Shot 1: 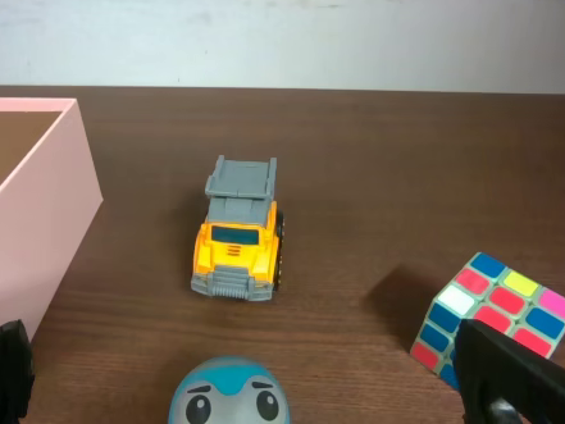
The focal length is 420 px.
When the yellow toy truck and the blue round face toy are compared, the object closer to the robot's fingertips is the blue round face toy.
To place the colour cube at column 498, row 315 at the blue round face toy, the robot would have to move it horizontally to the left in the image.
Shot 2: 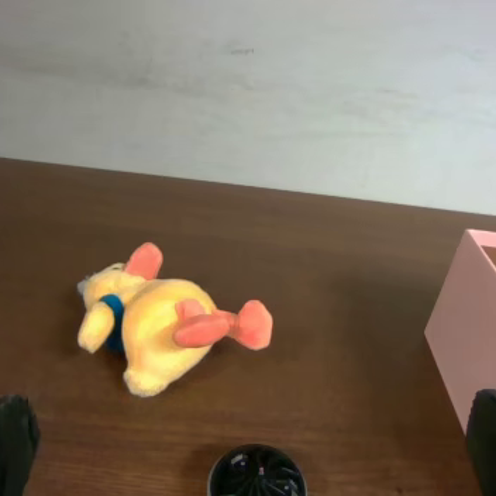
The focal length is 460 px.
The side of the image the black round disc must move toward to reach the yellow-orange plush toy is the left.
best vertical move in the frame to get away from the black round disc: up
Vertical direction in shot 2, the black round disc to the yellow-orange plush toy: up.
